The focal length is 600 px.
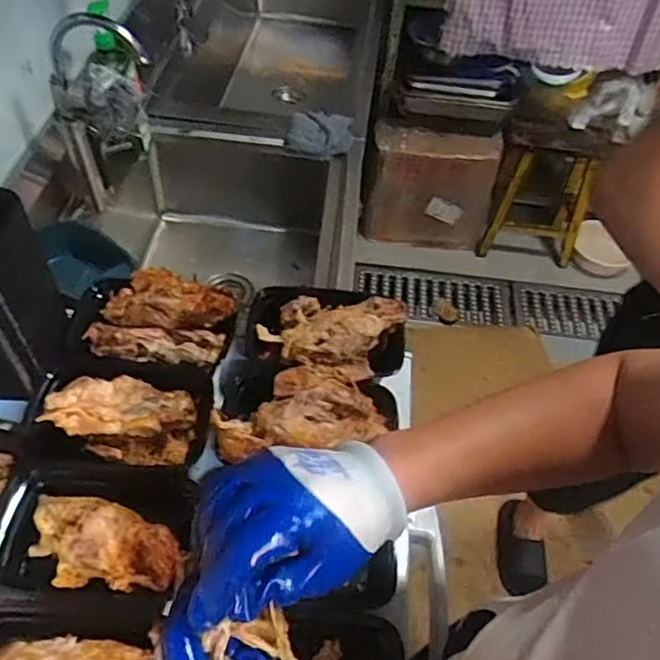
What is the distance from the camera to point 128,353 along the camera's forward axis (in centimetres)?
76.9

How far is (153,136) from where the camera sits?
142.3cm

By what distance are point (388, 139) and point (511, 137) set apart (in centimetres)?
59.6

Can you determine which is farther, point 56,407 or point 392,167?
point 392,167

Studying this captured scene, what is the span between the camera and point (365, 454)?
418 millimetres

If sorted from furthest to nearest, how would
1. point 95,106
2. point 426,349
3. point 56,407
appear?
point 426,349 → point 95,106 → point 56,407

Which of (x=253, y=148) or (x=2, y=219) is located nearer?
(x=2, y=219)

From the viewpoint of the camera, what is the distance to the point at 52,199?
1.222 metres

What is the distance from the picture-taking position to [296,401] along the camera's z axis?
69.1 centimetres

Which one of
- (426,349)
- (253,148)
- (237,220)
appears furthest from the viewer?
(426,349)

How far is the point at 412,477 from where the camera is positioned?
432 millimetres

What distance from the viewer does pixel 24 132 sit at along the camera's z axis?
1.136 meters

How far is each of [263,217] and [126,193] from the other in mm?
352

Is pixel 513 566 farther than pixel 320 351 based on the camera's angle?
Yes

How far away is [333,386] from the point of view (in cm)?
71.1

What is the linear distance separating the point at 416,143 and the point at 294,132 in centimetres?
108.1

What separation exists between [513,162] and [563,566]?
5.937 ft

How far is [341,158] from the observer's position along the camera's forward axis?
147.5 centimetres

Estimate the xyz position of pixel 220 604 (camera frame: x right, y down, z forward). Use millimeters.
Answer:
(-64, 161, 350)

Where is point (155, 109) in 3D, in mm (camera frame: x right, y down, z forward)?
(-440, -556, 1504)

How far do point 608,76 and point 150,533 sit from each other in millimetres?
2376

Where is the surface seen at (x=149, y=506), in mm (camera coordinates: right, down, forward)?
(-209, 204, 692)

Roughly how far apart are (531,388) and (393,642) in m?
0.319
